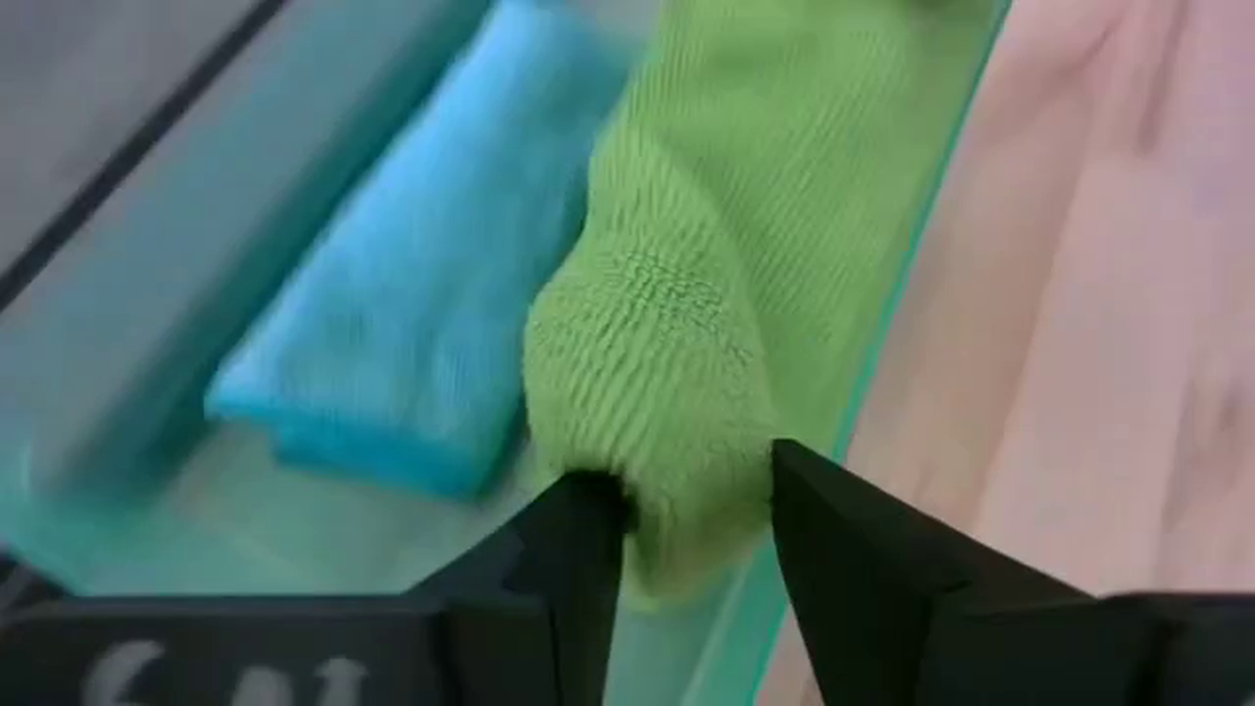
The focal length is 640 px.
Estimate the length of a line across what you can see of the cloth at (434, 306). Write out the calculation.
Actual size ~ 14.7 cm
Endpoints: (327, 465), (611, 46)
Size in the image = sqrt((611 - 327)**2 + (465 - 46)**2) = 506 px
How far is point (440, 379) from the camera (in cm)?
16.1
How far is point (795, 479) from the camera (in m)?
0.09
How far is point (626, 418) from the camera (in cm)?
9.5
